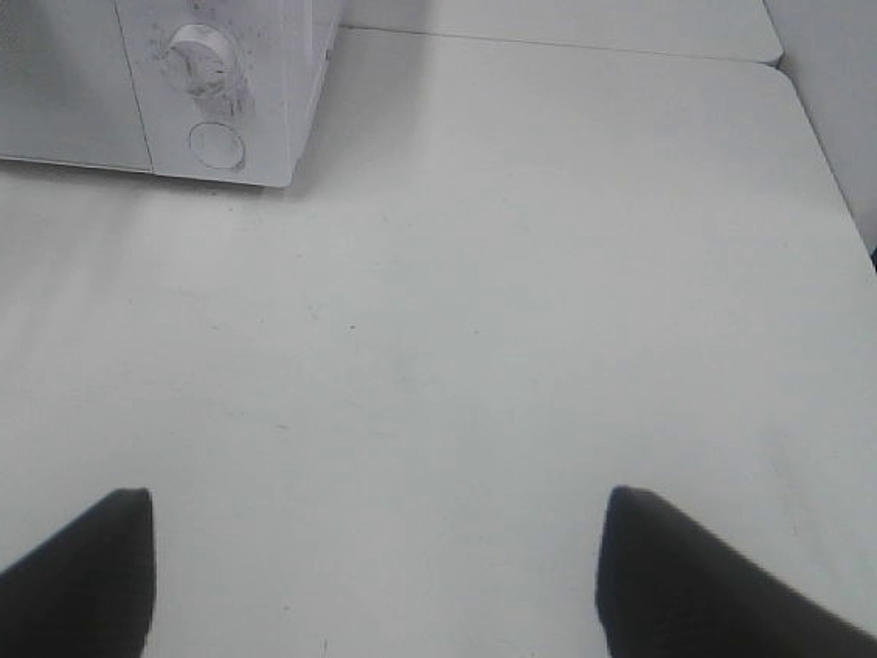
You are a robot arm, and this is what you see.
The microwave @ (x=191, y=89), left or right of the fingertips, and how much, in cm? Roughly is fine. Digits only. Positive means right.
-10
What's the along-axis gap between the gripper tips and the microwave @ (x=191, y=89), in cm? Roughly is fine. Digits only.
37
